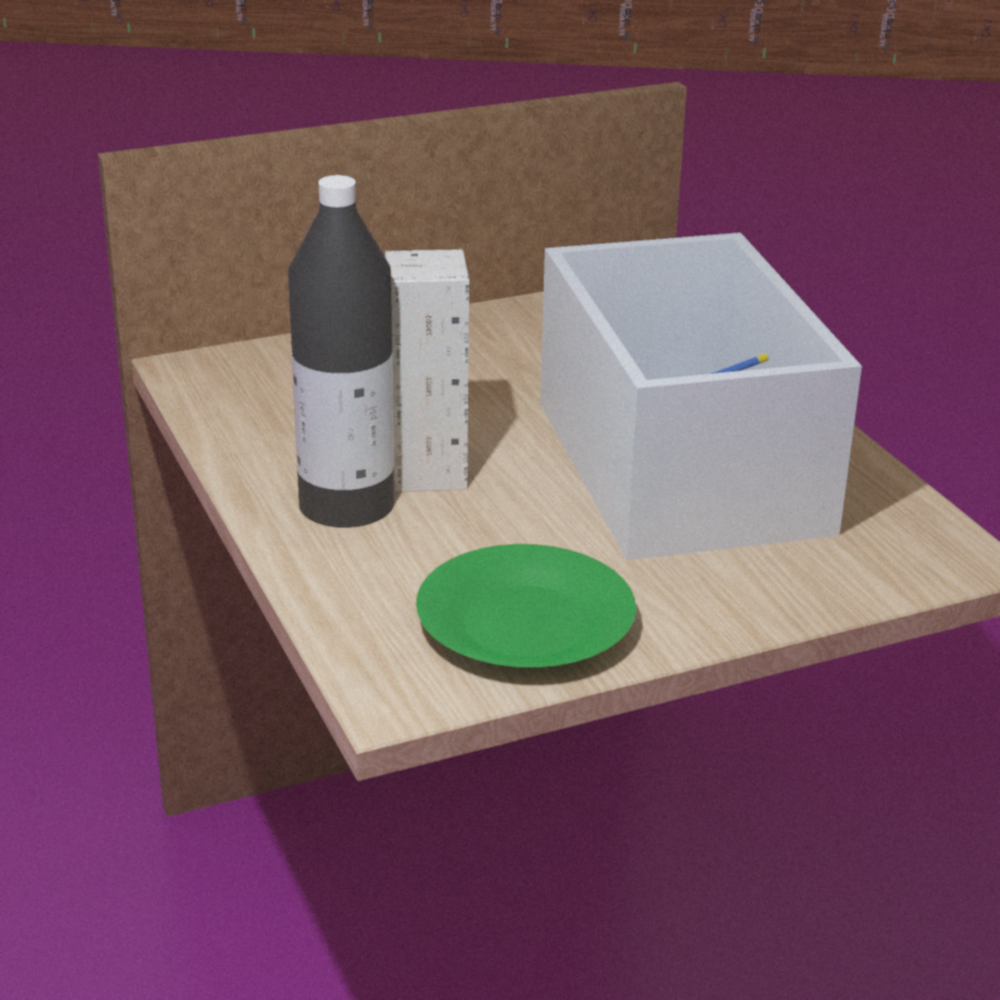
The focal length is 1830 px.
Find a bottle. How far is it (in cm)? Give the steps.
Position in the image: (342, 365)
Edges: (335, 176), (350, 527)
Size in the image = √((350 - 335)² + (527 - 176)²) = 351 px
Real size ≈ 31.8 cm
Depth = focal length · real size / size in the image = 1830 · 31.8 / 351 = 165.8 cm
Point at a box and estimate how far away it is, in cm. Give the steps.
Position in the image: (430, 369)
Edges: (426, 250), (435, 489)
Size in the image = √((435 - 426)² + (489 - 250)²) = 239 px
Real size ≈ 22.2 cm
Depth = focal length · real size / size in the image = 1830 · 22.2 / 239 = 170.0 cm
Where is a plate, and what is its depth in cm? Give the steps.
Position in the image: (526, 605)
Edges: (416, 605), (635, 605)
Size in the image = 635 - 416 = 219 px
Real size ≈ 18.0 cm
Depth = focal length · real size / size in the image = 1830 · 18.0 / 219 = 150.4 cm
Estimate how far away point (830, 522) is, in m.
1.639
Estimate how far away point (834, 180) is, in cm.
415.4
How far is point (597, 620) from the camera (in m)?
1.513
